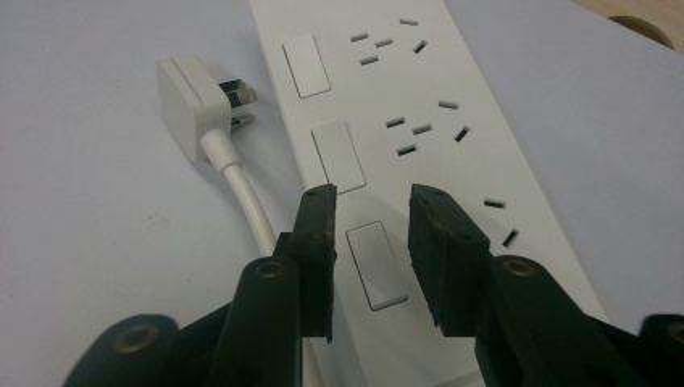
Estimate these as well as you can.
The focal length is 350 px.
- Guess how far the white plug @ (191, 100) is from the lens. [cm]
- 13.5 centimetres
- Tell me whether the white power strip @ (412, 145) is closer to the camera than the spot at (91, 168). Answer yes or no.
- Yes
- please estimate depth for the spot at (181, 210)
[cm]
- 16.1 centimetres
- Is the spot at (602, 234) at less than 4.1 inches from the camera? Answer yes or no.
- No
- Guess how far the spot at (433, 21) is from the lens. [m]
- 0.154 metres
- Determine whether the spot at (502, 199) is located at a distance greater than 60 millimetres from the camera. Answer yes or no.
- Yes
